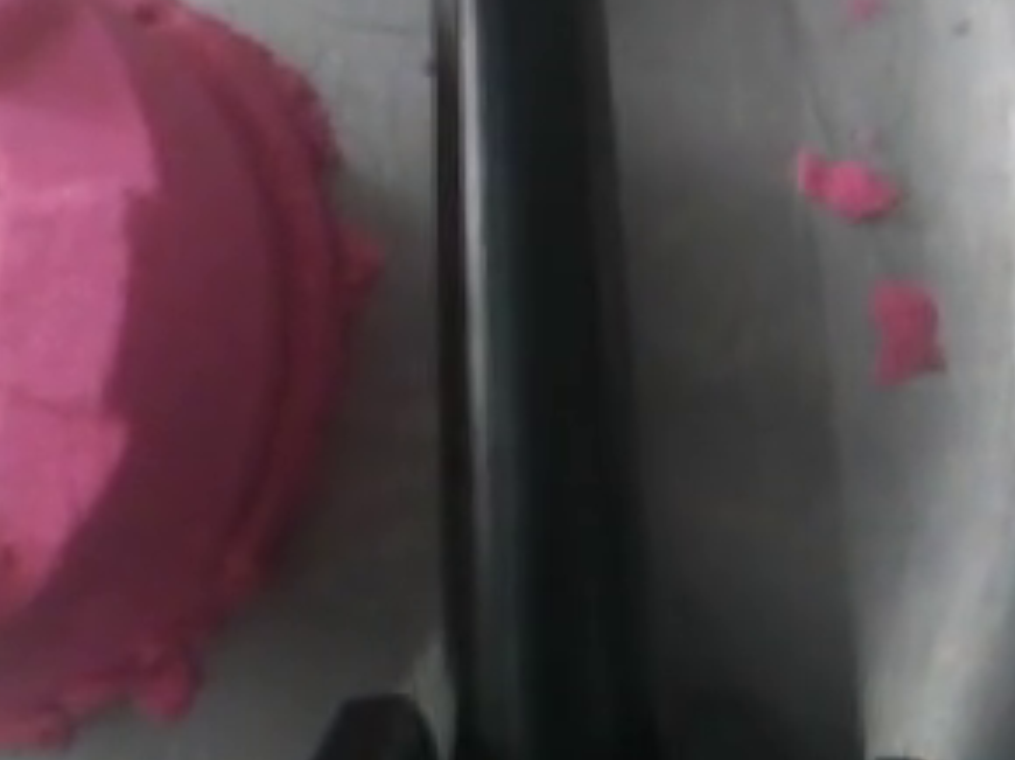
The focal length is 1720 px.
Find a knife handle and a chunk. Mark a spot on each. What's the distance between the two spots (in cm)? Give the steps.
Knife handle: pixel (544, 562), depth ≈ 12.2 cm
Chunk: pixel (19, 351), depth ≈ 12.0 cm
Gap in the image plane ≈ 3.9 cm
Depth gap = 12.2 − 12.0 = 0.2 cm
Straight-line distance = √(gap in the image plane² + depth gap²) = √(3.9² + 0.2²) = 3.9 cm
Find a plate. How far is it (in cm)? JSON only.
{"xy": [754, 439], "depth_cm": 15.2}
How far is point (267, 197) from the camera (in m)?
0.143
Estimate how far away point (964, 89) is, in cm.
15.4
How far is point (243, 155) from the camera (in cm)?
14.0
